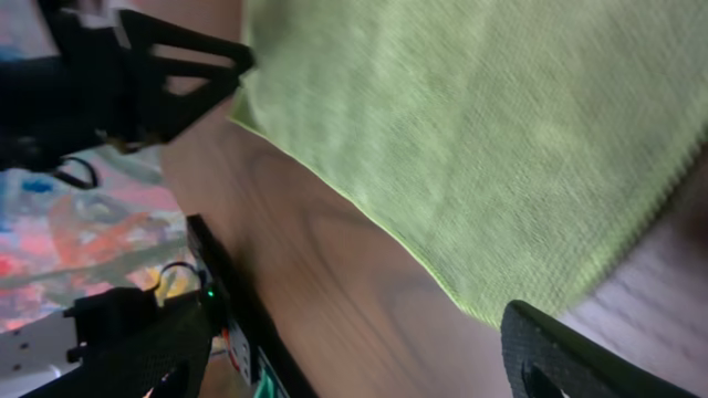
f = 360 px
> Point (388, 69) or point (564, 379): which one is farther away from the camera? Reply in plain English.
Point (388, 69) is the farther one.
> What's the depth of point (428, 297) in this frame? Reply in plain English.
18.2 cm or so.
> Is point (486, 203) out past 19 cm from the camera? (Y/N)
N
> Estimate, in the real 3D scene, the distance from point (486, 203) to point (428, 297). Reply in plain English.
Somewhere around 6.3 cm.
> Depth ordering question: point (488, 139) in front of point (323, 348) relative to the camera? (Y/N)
Y
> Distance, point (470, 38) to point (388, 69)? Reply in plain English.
Somewhere around 4.8 cm.
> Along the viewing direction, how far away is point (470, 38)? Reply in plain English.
The depth is 13.7 cm.
